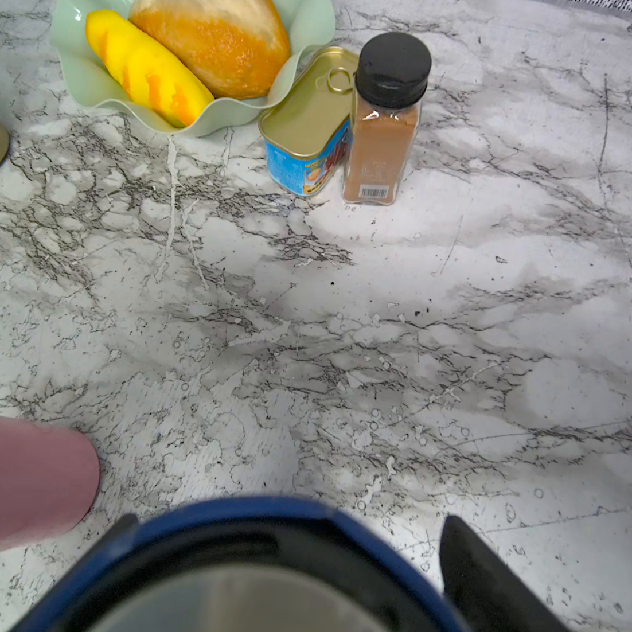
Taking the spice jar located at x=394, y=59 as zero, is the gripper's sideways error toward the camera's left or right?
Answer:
left
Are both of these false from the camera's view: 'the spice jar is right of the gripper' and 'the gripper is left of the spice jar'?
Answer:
no
